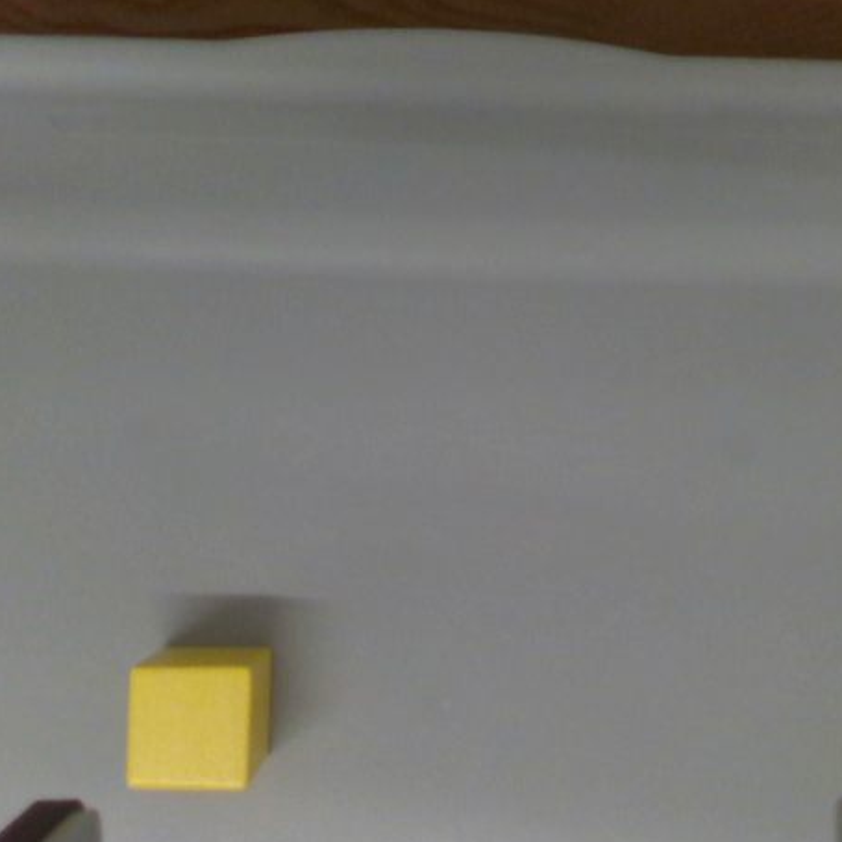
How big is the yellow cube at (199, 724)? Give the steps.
Physical size ≈ 5.2 cm
Edges: (199, 648), (199, 789)
Apparent size = 789 − 648 = 141 px
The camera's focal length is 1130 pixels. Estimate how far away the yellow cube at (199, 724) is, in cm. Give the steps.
Distance from the camera = focal length × physical size / apparent size = 1130 × 5.2 / 141 = 41.7 cm
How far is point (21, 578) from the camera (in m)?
0.455
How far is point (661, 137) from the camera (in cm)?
44.5
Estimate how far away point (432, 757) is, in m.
0.456
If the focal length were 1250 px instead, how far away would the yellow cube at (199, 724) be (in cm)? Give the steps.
Distance from the camera = focal length × physical size / apparent size = 1250 × 5.2 / 141 = 46.1 cm
